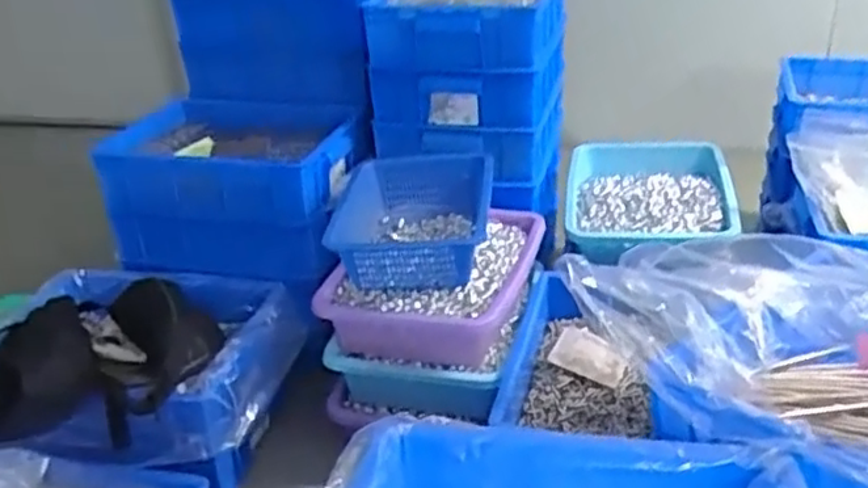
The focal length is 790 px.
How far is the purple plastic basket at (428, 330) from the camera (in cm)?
126.6
